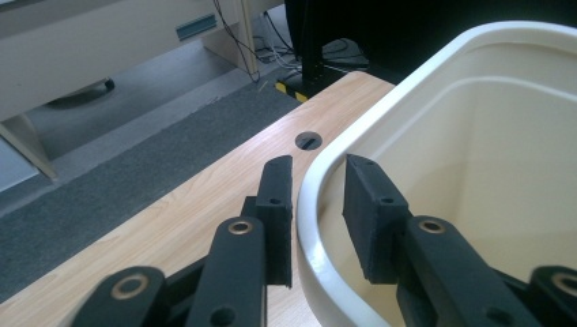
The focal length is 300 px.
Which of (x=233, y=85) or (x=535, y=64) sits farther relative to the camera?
(x=233, y=85)

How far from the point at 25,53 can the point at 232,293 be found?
1413 mm

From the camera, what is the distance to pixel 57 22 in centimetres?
104.7

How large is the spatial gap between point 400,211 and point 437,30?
135.8 cm

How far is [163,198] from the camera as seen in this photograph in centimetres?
47.1

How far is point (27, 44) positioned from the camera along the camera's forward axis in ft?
3.380

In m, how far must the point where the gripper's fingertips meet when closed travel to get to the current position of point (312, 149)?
0.411

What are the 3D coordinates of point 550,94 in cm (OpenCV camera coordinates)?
(14.8, -3.9, 16.6)

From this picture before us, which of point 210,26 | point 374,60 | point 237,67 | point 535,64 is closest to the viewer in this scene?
point 535,64

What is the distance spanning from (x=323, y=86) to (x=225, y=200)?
4.067ft

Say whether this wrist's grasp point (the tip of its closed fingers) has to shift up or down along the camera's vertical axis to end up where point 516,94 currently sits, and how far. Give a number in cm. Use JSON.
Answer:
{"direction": "up", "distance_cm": 4.9}

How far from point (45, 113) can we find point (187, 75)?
793 millimetres

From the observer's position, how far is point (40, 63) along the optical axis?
3.547 ft

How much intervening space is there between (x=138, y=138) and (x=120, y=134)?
11.0cm

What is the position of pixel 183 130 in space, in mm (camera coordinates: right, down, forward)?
(-531, -166, 1474)

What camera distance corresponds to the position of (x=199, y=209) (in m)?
0.452

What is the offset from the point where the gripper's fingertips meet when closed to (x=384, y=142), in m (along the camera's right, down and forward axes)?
(0.036, -0.018, 0.028)

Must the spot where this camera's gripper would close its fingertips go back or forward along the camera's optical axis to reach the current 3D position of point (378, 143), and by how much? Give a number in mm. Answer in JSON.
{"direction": "forward", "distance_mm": 23}

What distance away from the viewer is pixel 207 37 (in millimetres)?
1904

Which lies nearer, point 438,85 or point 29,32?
point 438,85

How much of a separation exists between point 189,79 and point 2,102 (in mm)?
877

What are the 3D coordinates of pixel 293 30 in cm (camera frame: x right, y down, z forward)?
(2.0, -66.0, 146.8)

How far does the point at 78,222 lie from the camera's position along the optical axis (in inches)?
45.21

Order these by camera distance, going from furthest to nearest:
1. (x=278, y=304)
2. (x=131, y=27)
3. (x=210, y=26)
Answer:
(x=210, y=26) > (x=131, y=27) > (x=278, y=304)

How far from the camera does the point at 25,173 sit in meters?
1.218

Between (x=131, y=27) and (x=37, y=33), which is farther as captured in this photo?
(x=131, y=27)

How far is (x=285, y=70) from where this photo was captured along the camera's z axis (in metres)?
1.777
